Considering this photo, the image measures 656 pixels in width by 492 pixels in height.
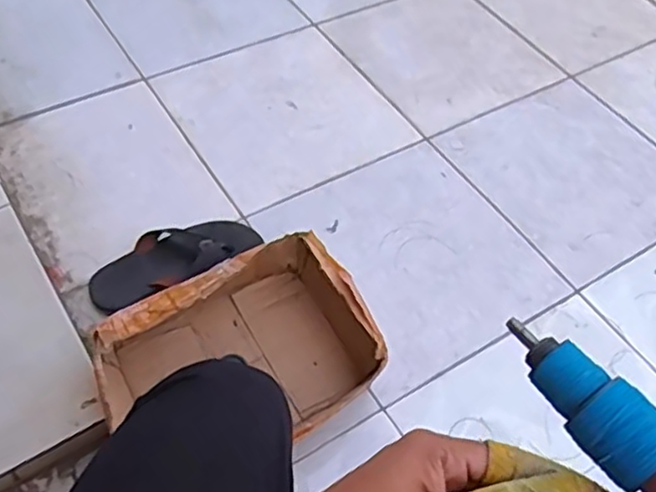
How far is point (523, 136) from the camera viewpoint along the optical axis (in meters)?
1.321

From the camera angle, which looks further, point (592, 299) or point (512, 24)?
point (512, 24)

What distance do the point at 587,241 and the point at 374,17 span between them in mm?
710

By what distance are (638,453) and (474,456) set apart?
0.085 metres

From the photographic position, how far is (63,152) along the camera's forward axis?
119.3 cm

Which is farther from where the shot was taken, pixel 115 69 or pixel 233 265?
pixel 115 69

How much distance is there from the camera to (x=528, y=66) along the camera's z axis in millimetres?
1467

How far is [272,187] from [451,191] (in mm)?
324

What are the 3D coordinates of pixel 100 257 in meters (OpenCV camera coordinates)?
(-0.360, 0.018, 1.055)

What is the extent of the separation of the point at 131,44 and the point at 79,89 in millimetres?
162

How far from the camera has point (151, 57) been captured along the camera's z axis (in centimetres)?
136.1

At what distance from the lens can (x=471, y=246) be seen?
114.1cm

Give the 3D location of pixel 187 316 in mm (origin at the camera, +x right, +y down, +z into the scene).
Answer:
(-205, 103, 976)

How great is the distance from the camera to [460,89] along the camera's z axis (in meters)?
1.411

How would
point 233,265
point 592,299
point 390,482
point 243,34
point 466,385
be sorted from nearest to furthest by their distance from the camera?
point 390,482, point 233,265, point 466,385, point 592,299, point 243,34

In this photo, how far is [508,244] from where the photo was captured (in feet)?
3.769

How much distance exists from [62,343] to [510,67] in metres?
1.067

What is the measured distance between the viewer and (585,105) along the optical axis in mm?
1404

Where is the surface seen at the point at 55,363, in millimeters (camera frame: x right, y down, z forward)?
(-370, 160, 903)

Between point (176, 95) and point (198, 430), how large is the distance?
841 millimetres

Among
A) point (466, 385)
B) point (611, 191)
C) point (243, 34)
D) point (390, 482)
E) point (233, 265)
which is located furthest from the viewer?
point (243, 34)

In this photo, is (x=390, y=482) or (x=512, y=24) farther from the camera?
(x=512, y=24)

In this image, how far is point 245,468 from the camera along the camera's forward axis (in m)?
0.639
